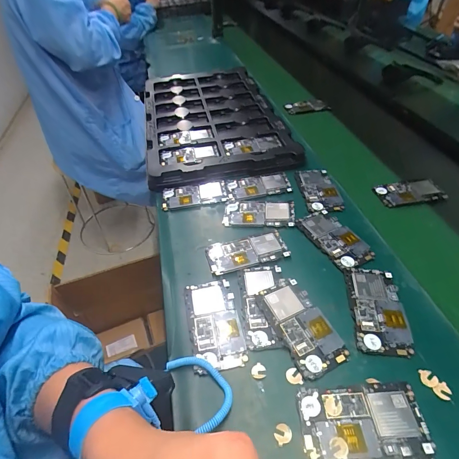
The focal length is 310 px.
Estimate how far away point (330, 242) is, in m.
0.510
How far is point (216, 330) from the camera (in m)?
0.409
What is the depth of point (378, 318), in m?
0.414
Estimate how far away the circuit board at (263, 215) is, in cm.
56.3
